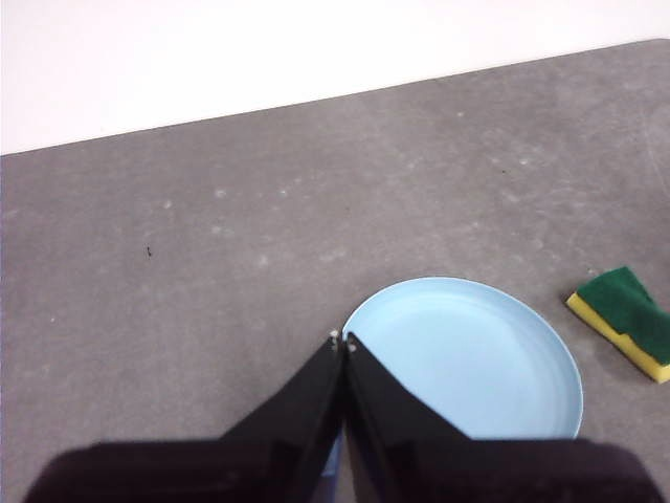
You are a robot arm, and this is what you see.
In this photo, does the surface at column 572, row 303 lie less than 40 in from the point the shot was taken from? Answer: yes
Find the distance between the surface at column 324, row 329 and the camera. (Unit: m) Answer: The surface at column 324, row 329 sits about 0.459 m away.
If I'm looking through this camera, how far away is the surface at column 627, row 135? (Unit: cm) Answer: Its depth is about 71.5 cm.
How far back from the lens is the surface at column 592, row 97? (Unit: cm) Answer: About 80.1 cm from the camera.
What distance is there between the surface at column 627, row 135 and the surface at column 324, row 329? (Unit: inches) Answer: 22.4 in
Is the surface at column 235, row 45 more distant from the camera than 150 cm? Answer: no
